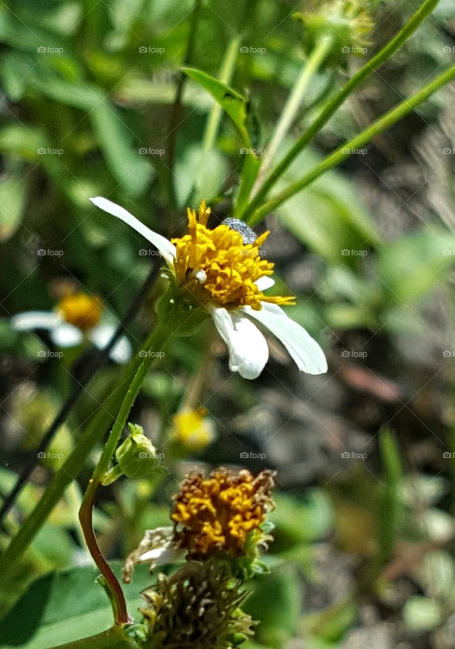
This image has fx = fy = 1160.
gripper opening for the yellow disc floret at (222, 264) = 1.1 cm
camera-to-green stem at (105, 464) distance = 9.6 cm
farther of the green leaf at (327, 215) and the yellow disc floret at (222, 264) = The green leaf
